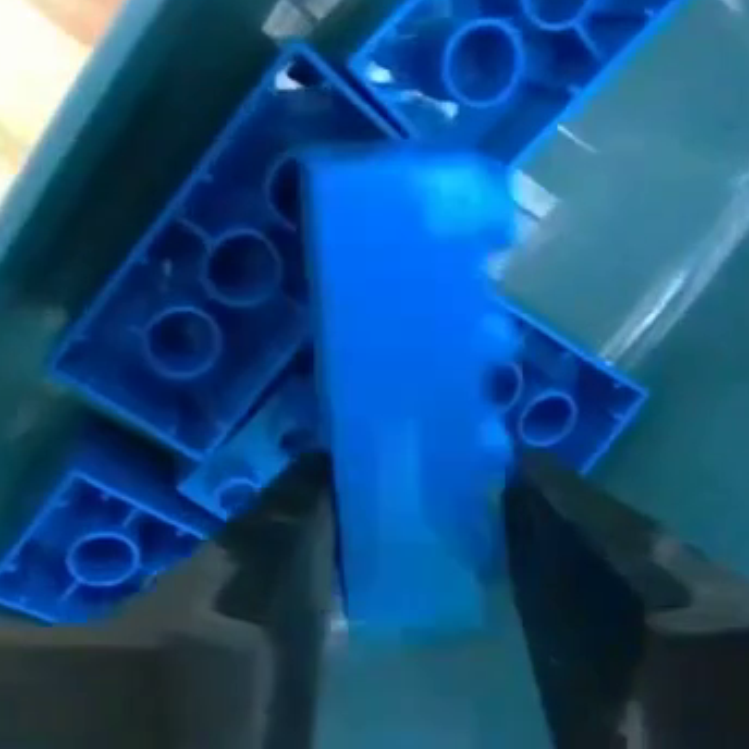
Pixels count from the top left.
Operator: Quick one: depth of the blue block at <183, 342>? I need it in millimeters.
Robot: approximately 115 mm
Operator: Determine the lateral and vertical displacement of the end effector required to align it with the blue block at <183, 342> in the end effector's frame. I need it in millimeters.
Robot: 37 mm left / 18 mm up
